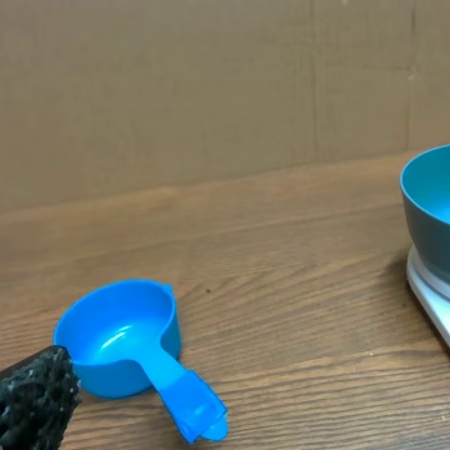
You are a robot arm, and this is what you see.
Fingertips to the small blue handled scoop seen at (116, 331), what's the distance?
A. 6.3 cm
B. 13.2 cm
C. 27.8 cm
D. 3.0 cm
C

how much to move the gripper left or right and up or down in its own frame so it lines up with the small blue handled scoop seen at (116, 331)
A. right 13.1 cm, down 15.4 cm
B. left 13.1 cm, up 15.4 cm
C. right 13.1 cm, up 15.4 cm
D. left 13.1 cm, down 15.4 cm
D

